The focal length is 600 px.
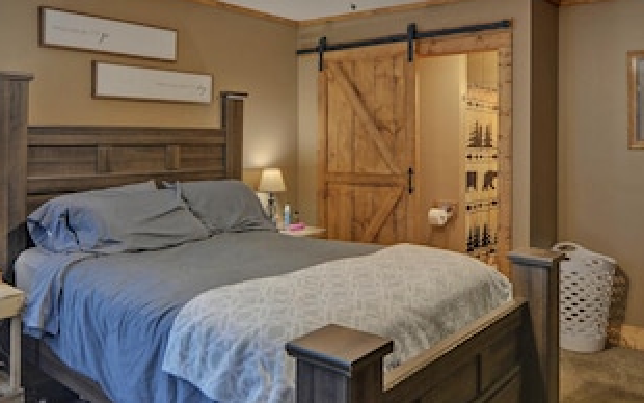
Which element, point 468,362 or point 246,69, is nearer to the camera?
point 468,362

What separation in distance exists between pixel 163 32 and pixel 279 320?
2.81m

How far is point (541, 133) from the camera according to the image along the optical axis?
434 centimetres

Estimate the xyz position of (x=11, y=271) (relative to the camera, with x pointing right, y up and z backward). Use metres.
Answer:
(-1.73, -0.38, -3.27)

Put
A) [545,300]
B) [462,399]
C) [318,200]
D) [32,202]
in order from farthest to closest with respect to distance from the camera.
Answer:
[318,200]
[32,202]
[545,300]
[462,399]

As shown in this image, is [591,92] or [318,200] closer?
[591,92]

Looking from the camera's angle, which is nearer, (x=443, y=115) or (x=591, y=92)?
(x=591, y=92)

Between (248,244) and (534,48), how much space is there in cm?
244

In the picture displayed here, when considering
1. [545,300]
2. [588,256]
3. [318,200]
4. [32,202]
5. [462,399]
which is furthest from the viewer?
[318,200]

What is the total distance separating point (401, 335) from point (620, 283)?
9.41ft

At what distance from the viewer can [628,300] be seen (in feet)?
14.4

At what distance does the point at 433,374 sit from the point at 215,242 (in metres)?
1.69

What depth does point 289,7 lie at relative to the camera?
4.70 metres

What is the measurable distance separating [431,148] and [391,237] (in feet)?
3.23

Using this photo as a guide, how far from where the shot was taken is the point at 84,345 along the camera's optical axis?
2.61 m

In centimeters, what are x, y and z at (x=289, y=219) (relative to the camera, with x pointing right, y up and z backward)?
(-27, -13, -488)

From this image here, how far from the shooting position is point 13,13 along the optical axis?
3.32 metres

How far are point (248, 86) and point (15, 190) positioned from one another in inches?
84.1

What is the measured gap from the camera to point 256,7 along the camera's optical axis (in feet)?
15.4

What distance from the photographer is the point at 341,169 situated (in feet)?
17.2

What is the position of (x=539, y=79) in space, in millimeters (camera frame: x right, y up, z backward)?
(1525, 867, -4252)

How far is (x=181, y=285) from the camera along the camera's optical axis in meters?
2.45

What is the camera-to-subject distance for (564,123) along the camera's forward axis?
180 inches
